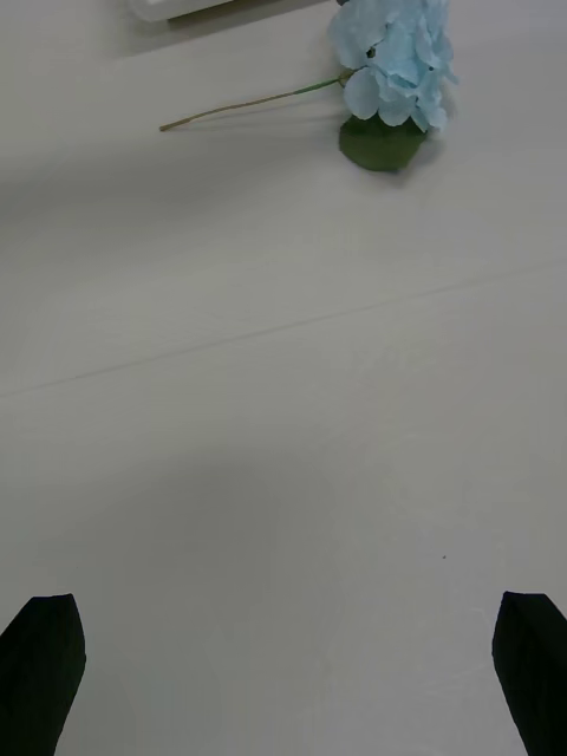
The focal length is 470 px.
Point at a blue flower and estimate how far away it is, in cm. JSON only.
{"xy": [398, 62], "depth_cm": 40.7}
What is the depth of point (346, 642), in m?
0.303
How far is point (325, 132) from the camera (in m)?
0.489
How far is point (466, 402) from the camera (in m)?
0.356
